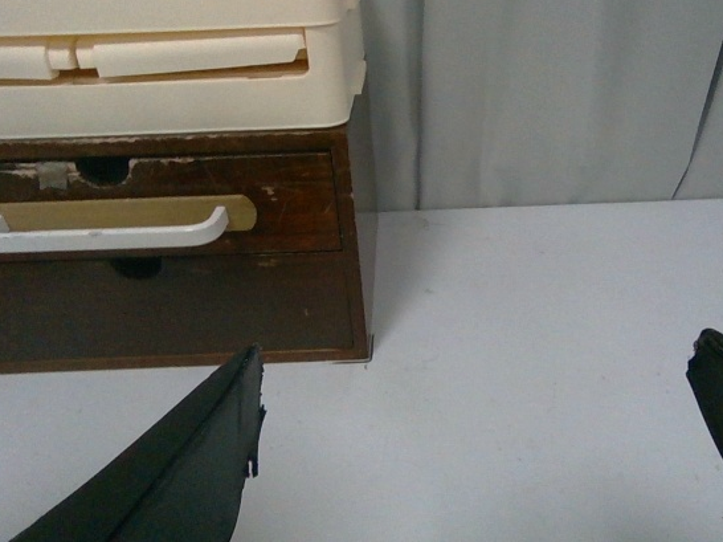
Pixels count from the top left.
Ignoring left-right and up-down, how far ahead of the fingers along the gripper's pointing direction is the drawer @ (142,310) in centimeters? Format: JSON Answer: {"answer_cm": 26.7}
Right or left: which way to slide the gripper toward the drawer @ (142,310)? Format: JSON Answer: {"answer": "left"}
